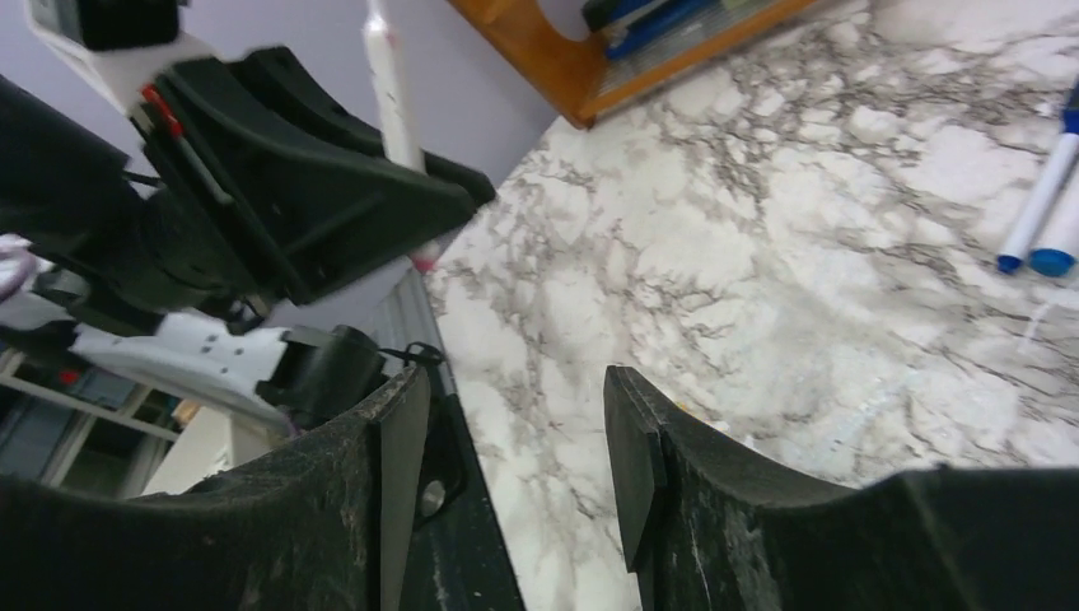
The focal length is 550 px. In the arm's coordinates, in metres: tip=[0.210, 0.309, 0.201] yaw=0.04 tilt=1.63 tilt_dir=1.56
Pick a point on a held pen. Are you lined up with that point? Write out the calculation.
Held pen: pixel (387, 77)
Spot straight below the gripper: (804, 559)
Error right in the image ≈ -0.006 m
Error up in the image ≈ 0.097 m
Image right, in the arm's axes = (cos(yaw), sin(yaw)) = (cos(0.04), sin(0.04)) = (0.999, 0.040)
Image up, in the arm's axes = (-sin(yaw), cos(yaw)) = (-0.040, 0.999)
Move = error right × image right + error up × image up = -0.006 × (0.999, 0.040) + 0.097 × (-0.040, 0.999) = (-0.010, 0.097) m
Goal = tip + move = (0.210, 0.309) + (-0.010, 0.097) = (0.200, 0.406) m
Distance to move = √((-0.010)² + 0.097²) = 0.098 m
Lined up (within 0.02 m)? 0.098 ≥ 0.02, so no
